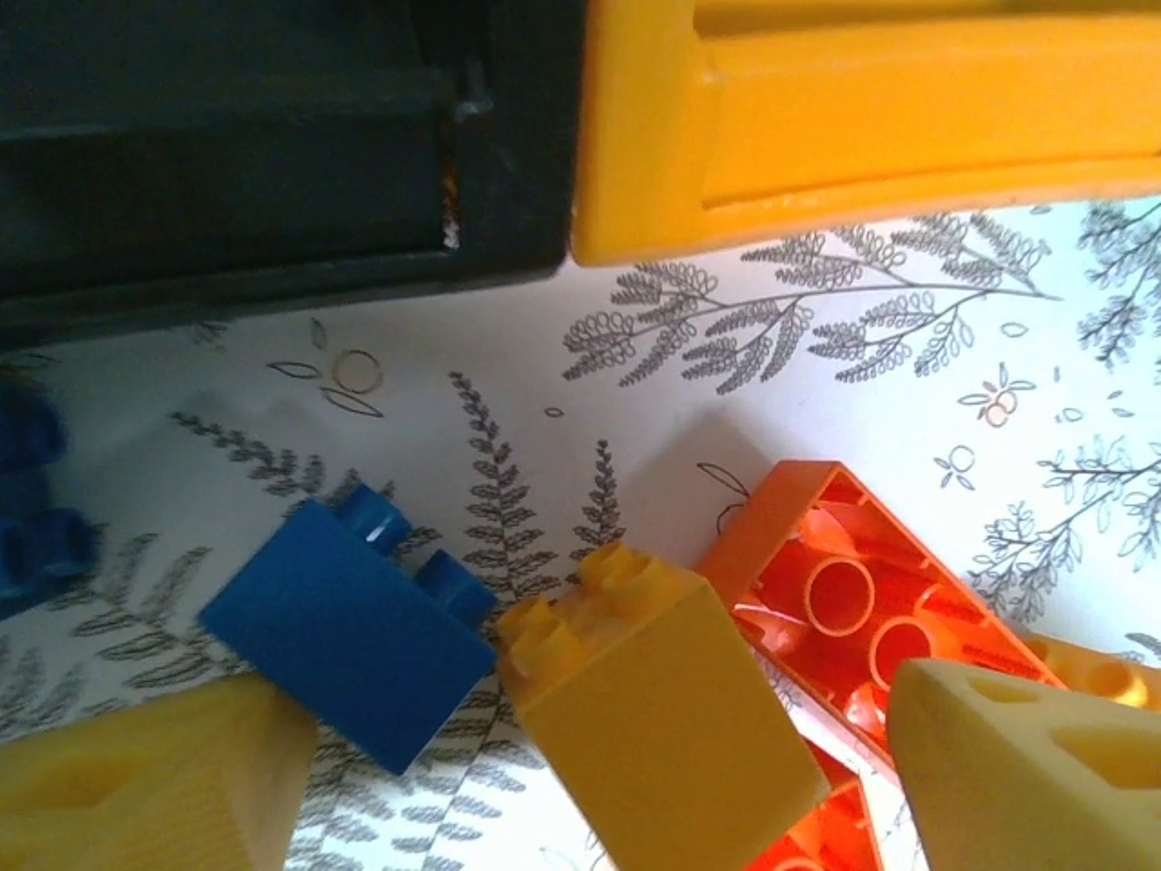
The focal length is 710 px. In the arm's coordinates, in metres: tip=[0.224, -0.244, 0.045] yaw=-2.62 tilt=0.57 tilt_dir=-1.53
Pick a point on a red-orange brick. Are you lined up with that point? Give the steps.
Red-orange brick: at (871, 617)
Spot straight below the gripper: (600, 695)
Error right in the picture ≈ 0.052 m
Error up in the picture ≈ 0.004 m
Picture right, in the arm's axes = (cos(yaw), sin(yaw)) = (cos(-2.62), sin(-2.62)) = (-0.867, -0.498)
Picture up, in the arm's axes = (-sin(yaw), cos(yaw)) = (0.498, -0.867)
Move = error right × picture right + error up × picture up = 0.052 × (-0.867, -0.498) + 0.004 × (0.498, -0.867) = (-0.043, -0.029) m
New position = tip + move = (0.224, -0.244) + (-0.043, -0.029) = (0.181, -0.273) m
Length of the move = √((-0.043)² + (-0.029)²) = 0.052 m
Lined up (within 0.02 m)? 0.052 ≥ 0.02, so no
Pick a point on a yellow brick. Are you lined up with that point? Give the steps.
Yellow brick: at (653, 717)
Spot straight below the gripper: (600, 695)
Error right in the picture ≈ 0.007 m
Error up in the picture ≈ -0.003 m
Picture right, in the arm's axes = (cos(yaw), sin(yaw)) = (cos(-2.62), sin(-2.62)) = (-0.867, -0.498)
Picture up, in the arm's axes = (-sin(yaw), cos(yaw)) = (0.498, -0.867)
Move = error right × picture right + error up × picture up = 0.007 × (-0.867, -0.498) + (-0.003) × (0.498, -0.867) = (-0.008, -0.001) m
New position = tip + move = (0.224, -0.244) + (-0.008, -0.001) = (0.216, -0.245) m
Length of the move = √((-0.008)² + (-0.001)²) = 0.008 m
Lined up (within 0.02 m)? 0.008 < 0.02, so yes
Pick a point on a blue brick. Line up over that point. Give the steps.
Blue brick: at (345, 626)
Spot straight below the gripper: (600, 695)
Error right in the picture ≈ -0.032 m
Error up in the picture ≈ 0.011 m
Picture right, in the arm's axes = (cos(yaw), sin(yaw)) = (cos(-2.62), sin(-2.62)) = (-0.867, -0.498)
Picture up, in the arm's axes = (-sin(yaw), cos(yaw)) = (0.498, -0.867)
Move = error right × picture right + error up × picture up = -0.032 × (-0.867, -0.498) + 0.011 × (0.498, -0.867) = (0.033, 0.006) m
New position = tip + move = (0.224, -0.244) + (0.033, 0.006) = (0.257, -0.238) m
Length of the move = √(0.033² + 0.006²) = 0.034 m
Already lined up (within 0.02 m)? 0.034 ≥ 0.02, so no
